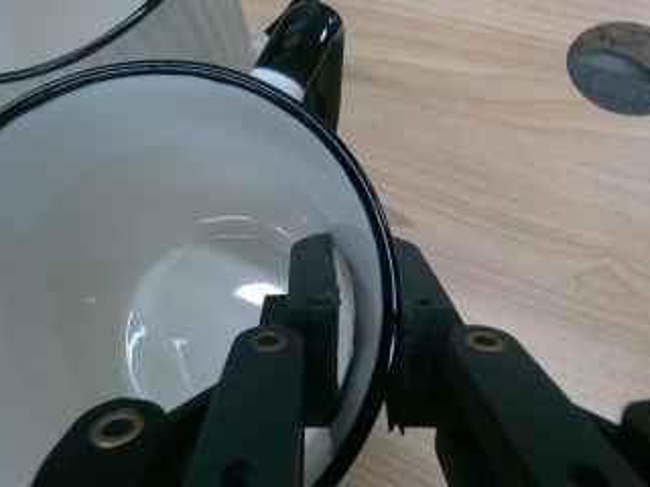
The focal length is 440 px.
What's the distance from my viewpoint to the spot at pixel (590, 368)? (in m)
0.154m.
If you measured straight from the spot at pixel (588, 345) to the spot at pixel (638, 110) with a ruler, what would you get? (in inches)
4.1in.
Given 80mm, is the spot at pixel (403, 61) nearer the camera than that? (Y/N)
N.
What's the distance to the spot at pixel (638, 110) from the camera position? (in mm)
188mm.
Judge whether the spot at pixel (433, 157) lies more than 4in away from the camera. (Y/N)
Y.
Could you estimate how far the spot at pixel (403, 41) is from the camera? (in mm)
204mm.
